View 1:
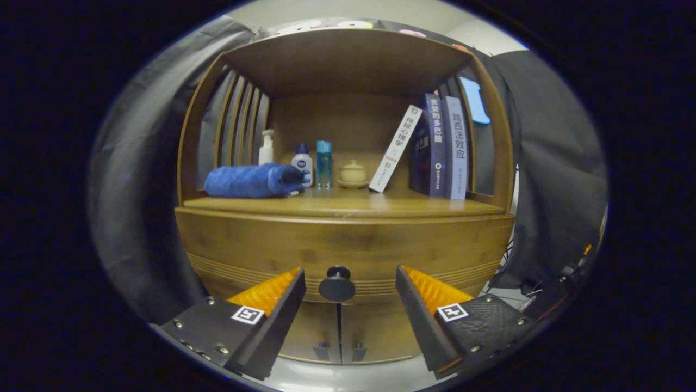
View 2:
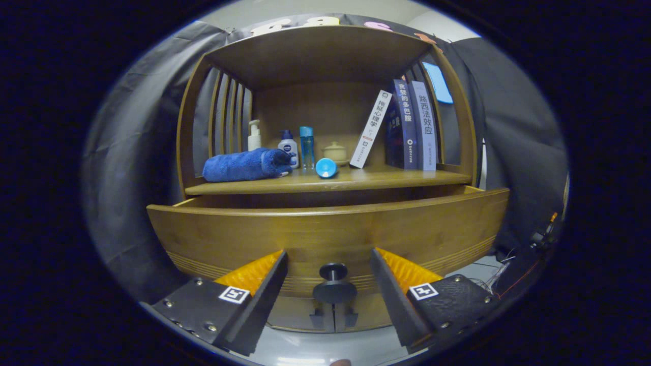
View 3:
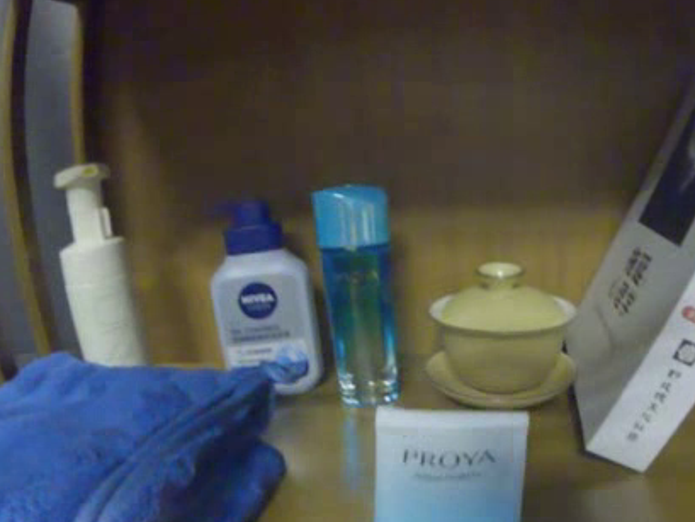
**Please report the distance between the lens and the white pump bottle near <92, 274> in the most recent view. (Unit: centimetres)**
31.3 centimetres

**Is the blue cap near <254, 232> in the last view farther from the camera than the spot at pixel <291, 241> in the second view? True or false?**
True

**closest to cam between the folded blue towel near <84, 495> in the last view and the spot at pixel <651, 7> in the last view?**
The folded blue towel near <84, 495> in the last view

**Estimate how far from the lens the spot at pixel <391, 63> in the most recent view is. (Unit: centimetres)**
35.0 centimetres

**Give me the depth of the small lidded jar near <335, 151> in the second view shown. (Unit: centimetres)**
44.5 centimetres

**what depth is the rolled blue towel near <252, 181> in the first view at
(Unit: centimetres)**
24.5 centimetres

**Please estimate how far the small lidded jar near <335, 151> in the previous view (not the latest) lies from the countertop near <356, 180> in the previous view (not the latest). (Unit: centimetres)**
23.6 centimetres

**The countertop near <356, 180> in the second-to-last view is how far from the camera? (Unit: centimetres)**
23.5 centimetres

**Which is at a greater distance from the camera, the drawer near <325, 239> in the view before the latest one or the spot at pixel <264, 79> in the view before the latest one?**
The spot at pixel <264, 79> in the view before the latest one

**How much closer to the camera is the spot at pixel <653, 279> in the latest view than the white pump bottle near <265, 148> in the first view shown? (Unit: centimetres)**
18.7 centimetres

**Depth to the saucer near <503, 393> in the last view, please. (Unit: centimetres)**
27.6 centimetres

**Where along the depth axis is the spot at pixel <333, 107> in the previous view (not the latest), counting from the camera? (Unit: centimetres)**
51.1 centimetres

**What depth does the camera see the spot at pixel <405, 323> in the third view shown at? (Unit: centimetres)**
37.5 centimetres

